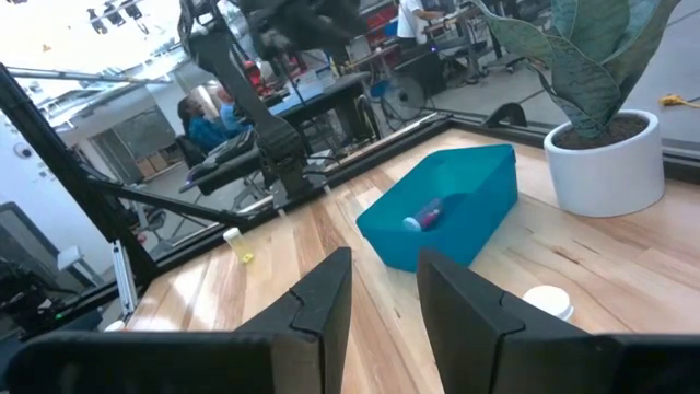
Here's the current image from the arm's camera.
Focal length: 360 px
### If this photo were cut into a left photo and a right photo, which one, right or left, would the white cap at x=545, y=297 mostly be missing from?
Left.

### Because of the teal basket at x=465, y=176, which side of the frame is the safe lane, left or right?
Left.

